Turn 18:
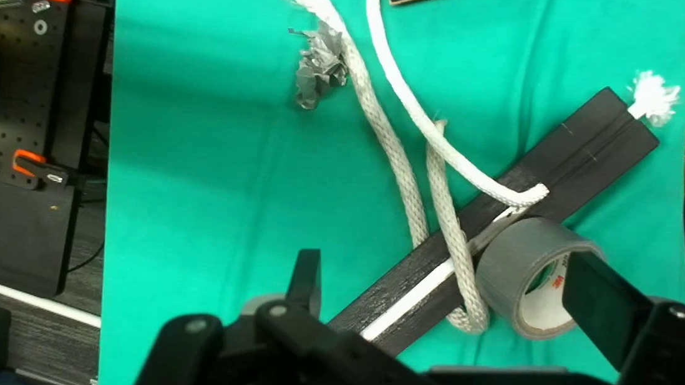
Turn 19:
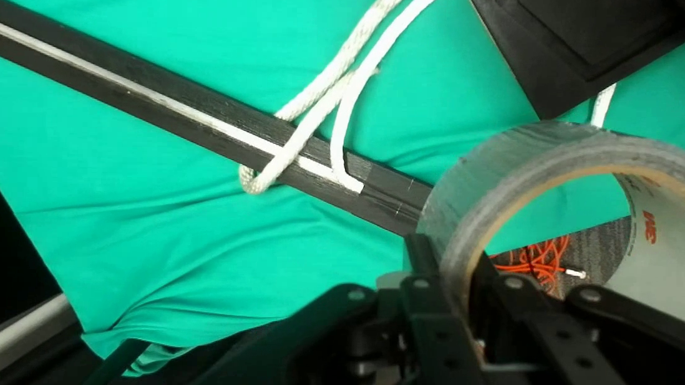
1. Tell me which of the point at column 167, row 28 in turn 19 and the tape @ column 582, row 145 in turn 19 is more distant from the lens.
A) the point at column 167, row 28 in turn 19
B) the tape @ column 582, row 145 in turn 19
A
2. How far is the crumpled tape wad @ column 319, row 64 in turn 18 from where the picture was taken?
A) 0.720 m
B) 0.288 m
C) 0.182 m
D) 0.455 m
D
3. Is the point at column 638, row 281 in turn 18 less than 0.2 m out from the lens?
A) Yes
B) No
B
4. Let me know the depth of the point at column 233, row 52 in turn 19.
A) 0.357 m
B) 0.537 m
B
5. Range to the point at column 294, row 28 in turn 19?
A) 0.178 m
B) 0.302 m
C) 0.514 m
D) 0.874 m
C
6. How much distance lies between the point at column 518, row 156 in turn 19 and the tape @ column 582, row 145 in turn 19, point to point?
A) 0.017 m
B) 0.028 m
A
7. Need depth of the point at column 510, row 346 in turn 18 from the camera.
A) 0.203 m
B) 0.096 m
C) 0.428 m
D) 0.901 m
C
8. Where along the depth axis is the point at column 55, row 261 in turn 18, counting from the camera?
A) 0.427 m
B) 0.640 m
B
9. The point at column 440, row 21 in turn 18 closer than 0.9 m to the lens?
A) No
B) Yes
B
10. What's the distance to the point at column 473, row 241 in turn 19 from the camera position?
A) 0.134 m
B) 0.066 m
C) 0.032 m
A
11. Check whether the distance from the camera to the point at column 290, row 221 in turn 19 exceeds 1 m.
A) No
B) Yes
A
